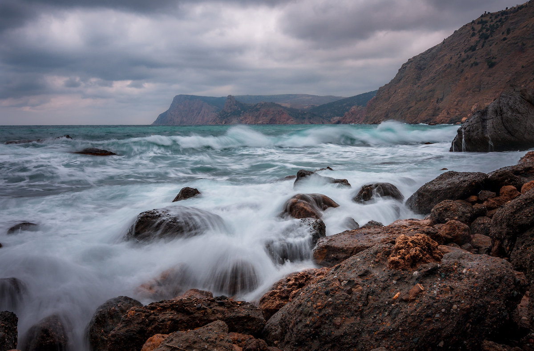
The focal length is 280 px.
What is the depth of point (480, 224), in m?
3.760
